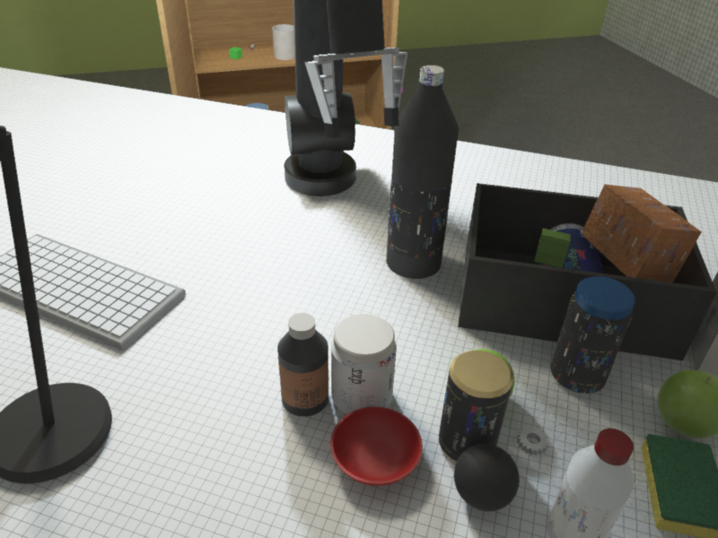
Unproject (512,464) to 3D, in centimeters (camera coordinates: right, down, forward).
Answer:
(15.6, 19.8, 62.4)

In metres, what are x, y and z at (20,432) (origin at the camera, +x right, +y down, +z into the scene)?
(-0.378, 0.183, 0.689)

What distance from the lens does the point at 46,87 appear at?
151.2cm

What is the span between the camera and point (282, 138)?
4.335 ft

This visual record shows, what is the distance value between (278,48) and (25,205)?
1.18 metres

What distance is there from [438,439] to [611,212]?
396 mm

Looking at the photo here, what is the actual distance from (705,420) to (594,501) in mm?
222

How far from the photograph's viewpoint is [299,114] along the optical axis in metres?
1.06

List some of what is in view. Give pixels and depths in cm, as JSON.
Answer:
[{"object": "can", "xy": [474, 402], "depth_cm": 62.2}, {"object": "jar", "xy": [363, 362], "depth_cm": 67.8}, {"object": "bowl", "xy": [376, 446], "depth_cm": 70.2}, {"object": "bottle", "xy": [594, 489], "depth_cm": 54.6}]

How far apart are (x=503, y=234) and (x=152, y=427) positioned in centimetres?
59.4

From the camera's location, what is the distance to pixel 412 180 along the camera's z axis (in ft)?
2.79

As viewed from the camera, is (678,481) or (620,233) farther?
(620,233)

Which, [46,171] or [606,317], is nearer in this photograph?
[606,317]

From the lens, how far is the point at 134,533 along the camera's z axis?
2.026 ft

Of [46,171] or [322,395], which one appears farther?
[46,171]

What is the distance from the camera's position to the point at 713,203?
3.774 feet

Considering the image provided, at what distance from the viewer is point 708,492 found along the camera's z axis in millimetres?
640

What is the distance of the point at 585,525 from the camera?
1.882 ft
